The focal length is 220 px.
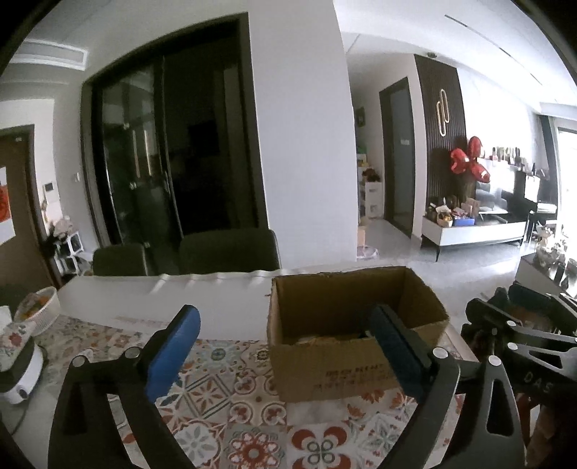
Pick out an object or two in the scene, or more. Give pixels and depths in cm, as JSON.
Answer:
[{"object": "patterned tablecloth", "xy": [231, 408], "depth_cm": 27.3}, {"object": "table", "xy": [224, 285], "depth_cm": 62.3}, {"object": "box", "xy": [346, 325], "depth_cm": 38.7}]

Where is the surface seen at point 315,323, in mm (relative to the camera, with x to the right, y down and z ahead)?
(53, 143, 385)

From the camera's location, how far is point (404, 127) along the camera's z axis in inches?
92.93

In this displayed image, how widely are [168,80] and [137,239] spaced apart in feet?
4.340

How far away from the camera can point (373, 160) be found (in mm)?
3433

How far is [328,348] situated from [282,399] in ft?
0.468

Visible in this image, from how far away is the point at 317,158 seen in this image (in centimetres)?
126.1

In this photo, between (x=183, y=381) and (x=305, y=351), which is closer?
(x=305, y=351)

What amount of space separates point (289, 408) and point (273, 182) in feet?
4.010

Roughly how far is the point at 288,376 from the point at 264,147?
1.245 metres

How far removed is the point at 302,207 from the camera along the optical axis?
1378 millimetres

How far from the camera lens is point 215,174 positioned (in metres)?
1.469

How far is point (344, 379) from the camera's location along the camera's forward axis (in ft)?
0.811

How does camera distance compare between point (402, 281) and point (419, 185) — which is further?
point (419, 185)

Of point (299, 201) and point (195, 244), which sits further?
point (299, 201)

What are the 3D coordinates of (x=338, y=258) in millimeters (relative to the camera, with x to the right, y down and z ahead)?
(369, 90, 1516)

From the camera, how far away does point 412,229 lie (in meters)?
2.523

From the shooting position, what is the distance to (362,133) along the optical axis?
364.4 centimetres
